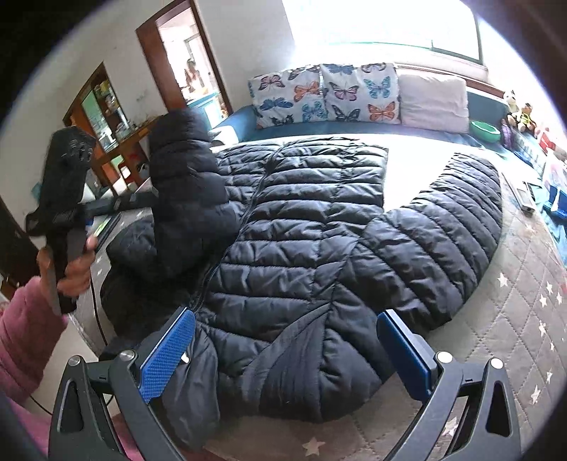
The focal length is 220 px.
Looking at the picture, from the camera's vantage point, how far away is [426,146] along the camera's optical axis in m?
0.475

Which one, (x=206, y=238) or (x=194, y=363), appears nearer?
(x=194, y=363)

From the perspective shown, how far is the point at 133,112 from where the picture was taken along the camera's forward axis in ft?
6.562

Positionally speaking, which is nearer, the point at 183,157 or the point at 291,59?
the point at 183,157

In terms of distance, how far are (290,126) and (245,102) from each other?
0.709 metres

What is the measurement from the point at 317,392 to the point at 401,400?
0.112 metres

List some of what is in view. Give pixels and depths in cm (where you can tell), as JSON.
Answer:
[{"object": "dark navy quilted puffer jacket", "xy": [312, 220]}, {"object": "doorway", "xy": [192, 71]}, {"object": "wooden table", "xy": [124, 142], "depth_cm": 180.2}, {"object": "grey star-quilted cover", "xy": [513, 301]}, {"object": "white cushion", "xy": [432, 100], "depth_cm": 116.8}, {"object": "green bowl", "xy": [486, 131]}]

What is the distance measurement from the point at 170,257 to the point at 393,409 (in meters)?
0.330

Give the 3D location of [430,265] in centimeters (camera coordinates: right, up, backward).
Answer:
(14.9, -2.2, -18.8)

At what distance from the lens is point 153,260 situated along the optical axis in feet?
0.891

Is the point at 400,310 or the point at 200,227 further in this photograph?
the point at 200,227

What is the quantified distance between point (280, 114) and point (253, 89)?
0.387 meters

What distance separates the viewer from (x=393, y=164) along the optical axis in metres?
0.437

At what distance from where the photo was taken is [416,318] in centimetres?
17.5

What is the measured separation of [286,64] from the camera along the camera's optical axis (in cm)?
155.3

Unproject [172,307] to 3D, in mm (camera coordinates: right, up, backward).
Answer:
(-159, -88, -261)

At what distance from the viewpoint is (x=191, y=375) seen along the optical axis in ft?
0.573

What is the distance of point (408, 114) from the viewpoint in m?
1.352
